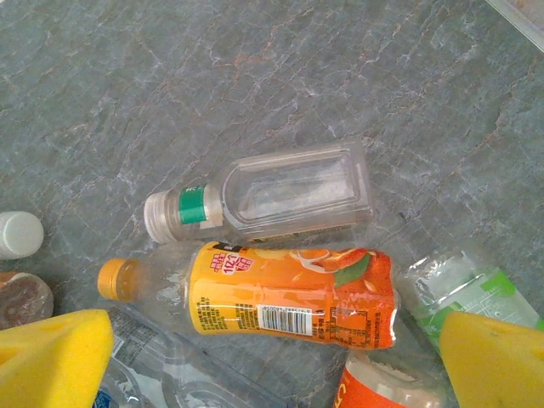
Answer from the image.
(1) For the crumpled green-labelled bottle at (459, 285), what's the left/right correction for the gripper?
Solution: 4.1 inches to the right.
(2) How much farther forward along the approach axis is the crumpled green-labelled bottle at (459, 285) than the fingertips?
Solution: 3.1 inches.
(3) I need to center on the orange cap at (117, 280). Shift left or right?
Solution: Left.
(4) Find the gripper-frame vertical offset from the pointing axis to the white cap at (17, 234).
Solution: 2.8 inches down.
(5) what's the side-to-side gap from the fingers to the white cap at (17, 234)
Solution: 8.5 inches to the left.
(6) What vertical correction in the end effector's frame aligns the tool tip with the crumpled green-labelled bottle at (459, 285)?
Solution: 2.0 inches down.
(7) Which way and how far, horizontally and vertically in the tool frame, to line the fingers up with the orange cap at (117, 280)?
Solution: 4.4 inches to the left and 3.2 inches down.
